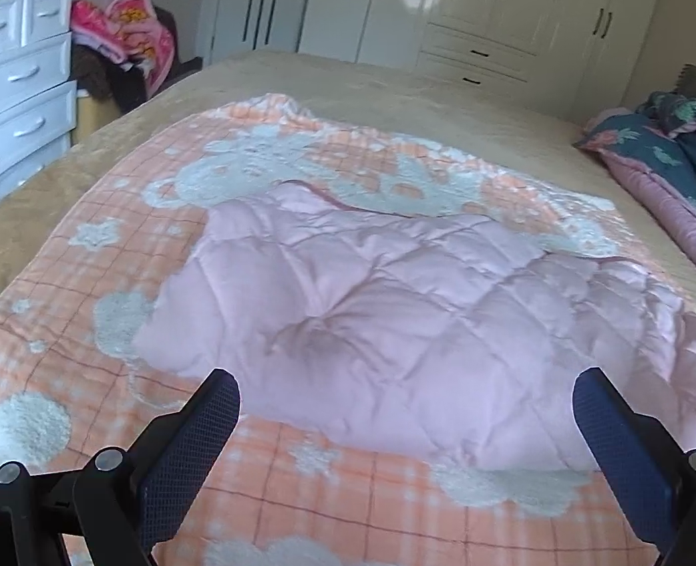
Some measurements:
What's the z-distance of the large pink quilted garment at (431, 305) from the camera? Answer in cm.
29.7 cm.
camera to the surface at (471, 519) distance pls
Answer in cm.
27.0 cm.
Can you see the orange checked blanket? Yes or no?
Yes.
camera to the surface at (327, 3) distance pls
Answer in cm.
220.1 cm.
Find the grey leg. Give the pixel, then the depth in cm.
Not in frame.
